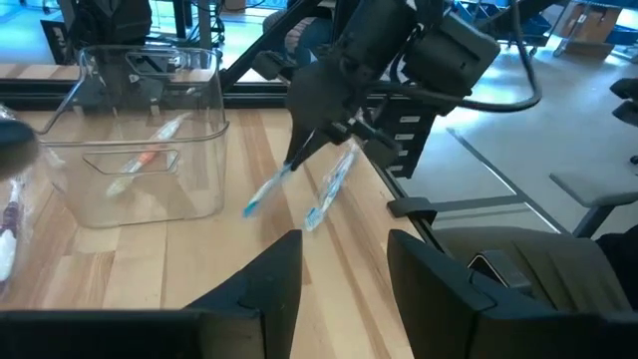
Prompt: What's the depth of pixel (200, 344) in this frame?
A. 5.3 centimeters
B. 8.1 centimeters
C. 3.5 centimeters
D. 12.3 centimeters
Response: C

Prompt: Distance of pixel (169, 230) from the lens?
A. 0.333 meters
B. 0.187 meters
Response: A

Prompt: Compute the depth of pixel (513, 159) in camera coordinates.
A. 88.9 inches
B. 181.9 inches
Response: A

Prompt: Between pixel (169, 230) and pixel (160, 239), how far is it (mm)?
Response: 14 millimeters.

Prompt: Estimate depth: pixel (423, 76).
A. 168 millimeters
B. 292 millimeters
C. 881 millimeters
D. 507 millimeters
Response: B

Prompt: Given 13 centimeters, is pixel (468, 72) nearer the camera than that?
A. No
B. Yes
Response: A

